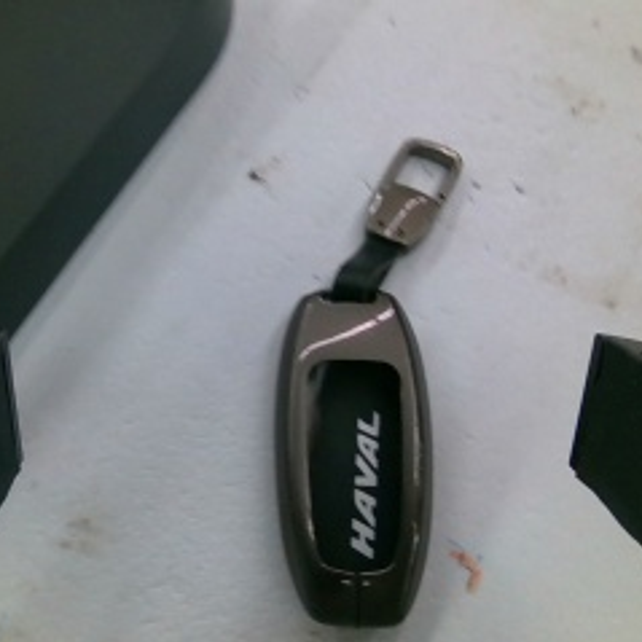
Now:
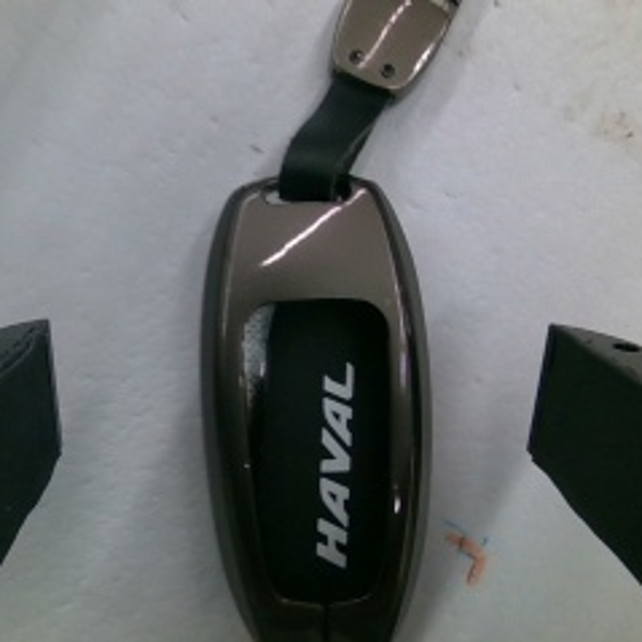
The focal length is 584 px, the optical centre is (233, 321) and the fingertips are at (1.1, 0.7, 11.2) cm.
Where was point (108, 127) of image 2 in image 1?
[220, 259]
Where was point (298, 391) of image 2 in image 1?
[340, 430]
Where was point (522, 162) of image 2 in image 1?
[493, 294]
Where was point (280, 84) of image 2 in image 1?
[332, 240]
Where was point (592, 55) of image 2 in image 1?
[535, 231]
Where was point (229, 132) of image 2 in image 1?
[298, 266]
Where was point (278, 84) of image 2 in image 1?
[331, 240]
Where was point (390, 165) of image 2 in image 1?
[405, 291]
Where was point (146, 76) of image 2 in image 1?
[247, 231]
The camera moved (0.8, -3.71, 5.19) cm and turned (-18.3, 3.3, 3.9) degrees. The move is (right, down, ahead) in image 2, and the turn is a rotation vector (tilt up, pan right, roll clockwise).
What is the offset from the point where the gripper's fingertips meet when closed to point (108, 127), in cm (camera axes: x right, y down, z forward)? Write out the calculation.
In image 1: (220, 259)
Lens distortion: small
Without the rotation = (220, 259) rotated by (18.3, -3.3, -3.9) degrees = (172, 59)
Shift in y = 59 − 127 = -68 px
Pixels from centre = 59 − 321 = -262 px
Depth = (focal length × move down − pixels from centre × move ahead) / shift = (584 × (-3.71) − (-262) × 5.19) / (-68) = (-2166.64 − (-1359.78)) / (-68) = -806.86 / (-68) = 11.9 cm
Right of the camera = (x − centre x) × depth / focal length = (108 − 233) × 11.9 / 584 = -2.5 cm
Down from the camera = (y − centre y) × depth / focal length = (127 − 321) × 11.9 / 584 = -4.0 cm
From the fingertips = (right, down, depth) − fingertips = (-2.5, -4.0, 11.9) − (1.1, 0.7, 11.2) = (-3.6, -4.7, 0.7) cm
Between the fingers? no
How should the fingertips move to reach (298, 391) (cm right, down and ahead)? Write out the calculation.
In image 1: (340, 430)
Lens distortion: small
Without the rotation = (340, 430) rotated by (18.3, -3.3, -3.9) degrees = (305, 235)
Shift in y = 235 − 391 = -156 px
Pixels from centre = 235 − 321 = -86 px
Depth = (focal length × move down − pixels from centre × move ahead) / shift = (584 × (-3.71) − (-86) × 5.19) / (-156) = (-2166.64 − (-446.34)) / (-156) = -1720.3 / (-156) = 11.0 cm
Right of the camera = (x − centre x) × depth / focal length = (298 − 233) × 11.0 / 584 = 1.2 cm
Down from the camera = (y − centre y) × depth / focal length = (391 − 321) × 11.0 / 584 = 1.3 cm
From the fingertips = (right, down, depth) − fingertips = (1.2, 1.3, 11.0) − (1.1, 0.7, 11.2) = (0.1, 0.6, -0.2) cm
Between the fingers? yes
